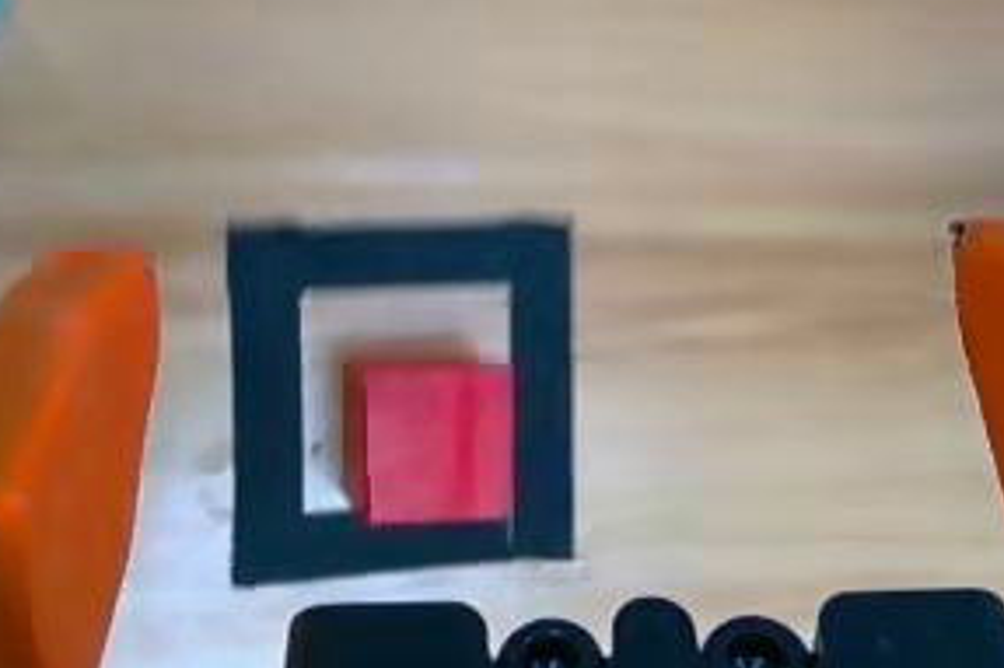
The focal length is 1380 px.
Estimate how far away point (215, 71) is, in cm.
39.3
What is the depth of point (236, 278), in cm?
39.3
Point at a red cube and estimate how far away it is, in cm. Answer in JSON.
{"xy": [428, 421], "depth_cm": 36.7}
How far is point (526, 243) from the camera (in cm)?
41.4
